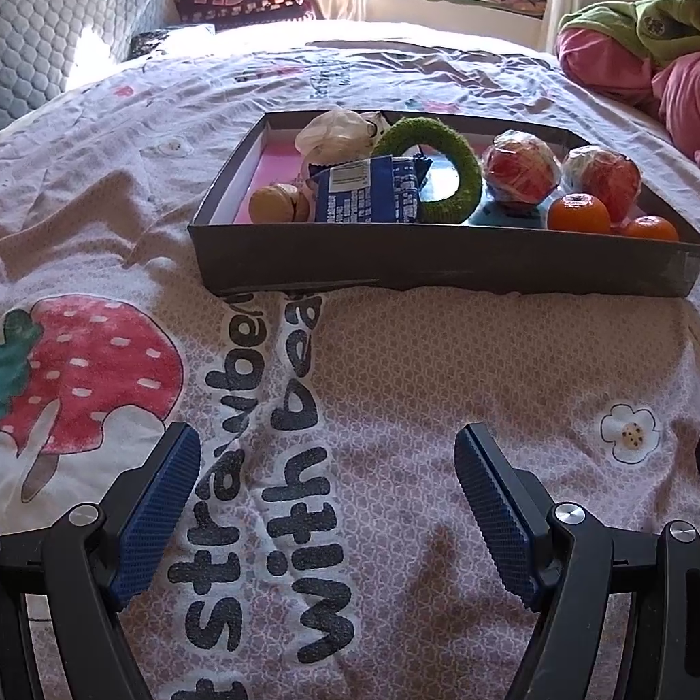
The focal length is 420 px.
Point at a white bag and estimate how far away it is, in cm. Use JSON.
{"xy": [334, 134], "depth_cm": 25.0}
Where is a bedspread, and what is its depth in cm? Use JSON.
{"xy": [79, 368], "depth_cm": 15.0}
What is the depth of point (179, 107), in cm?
43.5
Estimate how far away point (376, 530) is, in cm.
11.7
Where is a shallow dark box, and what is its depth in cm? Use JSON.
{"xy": [446, 267], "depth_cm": 19.2}
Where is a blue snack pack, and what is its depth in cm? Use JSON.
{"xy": [369, 191], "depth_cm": 19.8}
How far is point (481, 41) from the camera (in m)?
1.130
